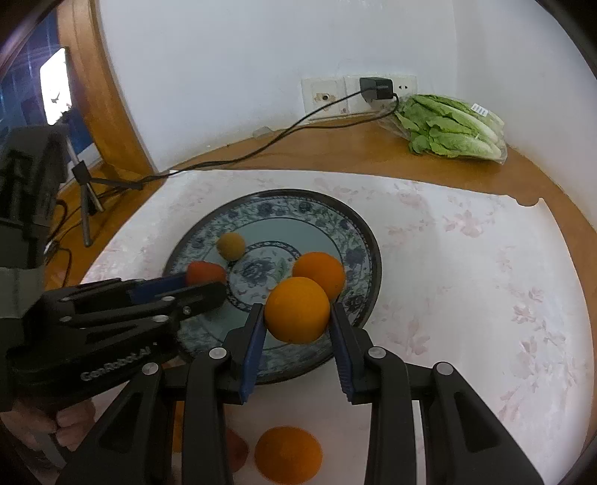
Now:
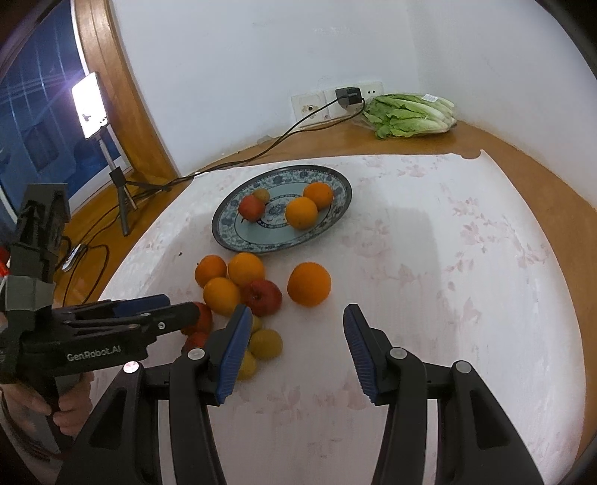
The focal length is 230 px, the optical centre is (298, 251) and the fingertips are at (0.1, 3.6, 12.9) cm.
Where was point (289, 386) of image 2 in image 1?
out of view
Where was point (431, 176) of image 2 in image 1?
[487, 235]
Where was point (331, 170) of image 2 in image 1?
[347, 209]
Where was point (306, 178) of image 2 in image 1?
[309, 214]
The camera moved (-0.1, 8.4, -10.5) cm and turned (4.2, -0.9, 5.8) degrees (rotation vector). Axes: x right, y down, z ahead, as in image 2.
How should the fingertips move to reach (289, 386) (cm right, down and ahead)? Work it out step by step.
In image 1: out of view, so can't triangulate
Depth by eye ≈ 14.4 cm
Right of the camera ≈ -0.6 cm
Down from the camera ≈ 9.7 cm
Offset = (right, down, depth) - fingertips = (-0.6, 9.7, 14.4) - (0.1, 3.6, 12.9) = (-0.7, 6.1, 1.5) cm
Is that point where the fingertips would close? no
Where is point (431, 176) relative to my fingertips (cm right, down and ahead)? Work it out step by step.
In image 1: (487, 235)
Lens distortion: too large to triangulate
Depth by eye ≈ 26.9 cm
Right of the camera ≈ 18.5 cm
Down from the camera ≈ -10.3 cm
Offset = (right, down, depth) - fingertips = (18.5, -10.3, 26.9) - (0.1, 3.6, 12.9) = (18.4, -13.9, 14.0) cm
Is that point where the fingertips would close? no
